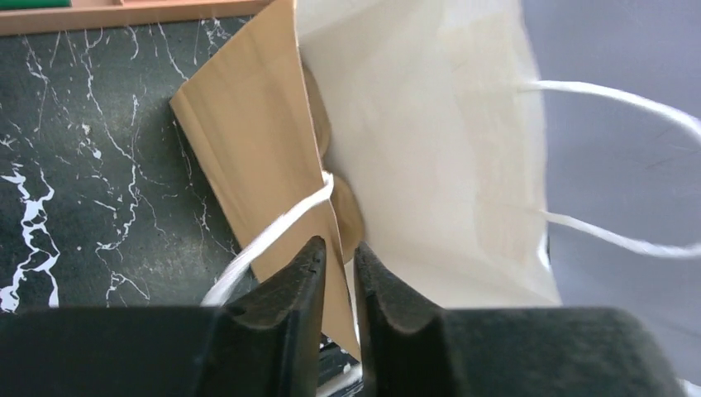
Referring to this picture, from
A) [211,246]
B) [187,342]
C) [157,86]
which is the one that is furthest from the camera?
[211,246]

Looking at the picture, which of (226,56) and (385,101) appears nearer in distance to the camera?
(226,56)

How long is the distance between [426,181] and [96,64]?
0.29 meters

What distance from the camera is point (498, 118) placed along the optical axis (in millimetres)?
211

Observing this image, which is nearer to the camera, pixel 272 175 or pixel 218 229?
pixel 272 175

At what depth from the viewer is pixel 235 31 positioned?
358mm

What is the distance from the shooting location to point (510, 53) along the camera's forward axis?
19.3 cm

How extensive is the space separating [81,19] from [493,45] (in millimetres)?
301

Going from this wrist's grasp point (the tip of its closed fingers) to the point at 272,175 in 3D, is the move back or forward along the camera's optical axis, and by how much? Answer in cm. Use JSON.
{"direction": "forward", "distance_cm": 5.3}

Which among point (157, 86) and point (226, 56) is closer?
point (226, 56)

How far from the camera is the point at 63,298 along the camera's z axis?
0.30m

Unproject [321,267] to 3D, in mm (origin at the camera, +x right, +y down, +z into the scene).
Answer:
(-8, 23, 125)

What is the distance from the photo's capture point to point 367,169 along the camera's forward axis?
12.83 inches

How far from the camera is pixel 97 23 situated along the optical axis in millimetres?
286

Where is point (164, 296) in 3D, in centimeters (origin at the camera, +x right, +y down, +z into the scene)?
(-17.4, 9.2, 34.4)

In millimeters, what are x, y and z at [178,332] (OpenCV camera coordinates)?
(-15, 12, 32)

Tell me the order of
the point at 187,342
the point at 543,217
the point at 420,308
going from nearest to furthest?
the point at 187,342 < the point at 420,308 < the point at 543,217

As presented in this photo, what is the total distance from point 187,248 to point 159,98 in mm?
144

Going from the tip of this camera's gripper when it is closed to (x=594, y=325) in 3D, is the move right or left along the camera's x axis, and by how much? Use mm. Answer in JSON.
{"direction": "right", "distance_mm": 25}

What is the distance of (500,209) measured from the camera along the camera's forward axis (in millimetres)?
229

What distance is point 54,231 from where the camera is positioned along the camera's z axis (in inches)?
11.48

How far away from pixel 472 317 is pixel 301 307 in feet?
0.18

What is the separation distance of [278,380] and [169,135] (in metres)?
0.33

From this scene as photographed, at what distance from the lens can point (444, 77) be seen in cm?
22.8

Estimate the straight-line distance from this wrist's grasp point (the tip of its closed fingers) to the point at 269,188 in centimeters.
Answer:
8.2

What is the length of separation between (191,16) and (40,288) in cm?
26.9

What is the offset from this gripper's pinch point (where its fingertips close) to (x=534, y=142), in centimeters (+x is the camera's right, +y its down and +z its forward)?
(11.0, -5.1, 5.2)
